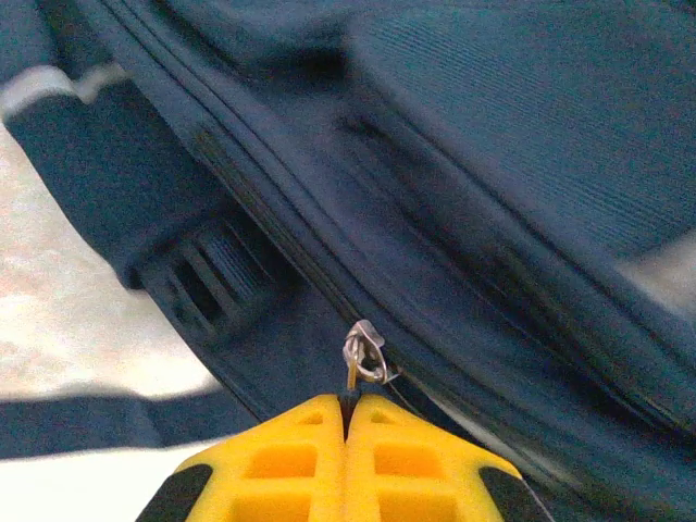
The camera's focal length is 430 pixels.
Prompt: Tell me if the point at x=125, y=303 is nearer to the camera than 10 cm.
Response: No.

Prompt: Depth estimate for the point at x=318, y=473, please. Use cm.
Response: The depth is 6.2 cm.

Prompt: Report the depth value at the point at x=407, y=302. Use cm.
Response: 8.5 cm.

